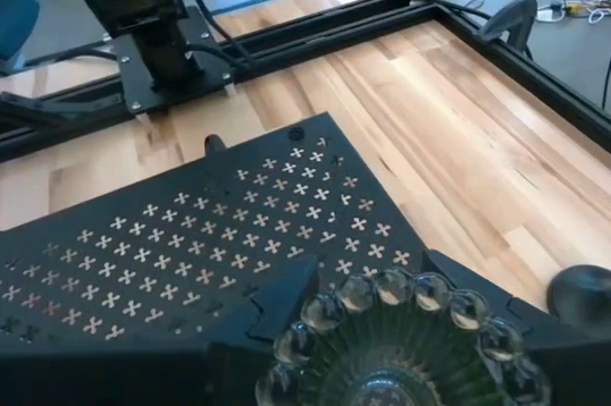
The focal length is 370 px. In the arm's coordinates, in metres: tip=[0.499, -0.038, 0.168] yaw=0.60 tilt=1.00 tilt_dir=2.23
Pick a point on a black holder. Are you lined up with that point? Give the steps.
Black holder: pixel (596, 302)
Going straight down, the gripper lands at: (375, 387)
Error right in the picture ~ 0.162 m
Error up in the picture ~ 0.051 m
Picture right, in the arm's axes = (cos(yaw), sin(yaw)) = (cos(0.60), sin(0.60)) = (0.825, 0.565)
Picture up, in the arm's axes = (-sin(yaw), cos(yaw)) = (-0.565, 0.825)
Move = error right * picture right + error up * picture up = 0.162 * (0.825, 0.565) + 0.051 * (-0.565, 0.825) = (0.105, 0.134) m
New position = tip + move = (0.499, -0.038) + (0.105, 0.134) = (0.604, 0.096) m
Length of the move = sqrt(0.105**2 + 0.134**2) = 0.170 m
Lined up (within 0.02 m)? 0.170 >= 0.02, so no
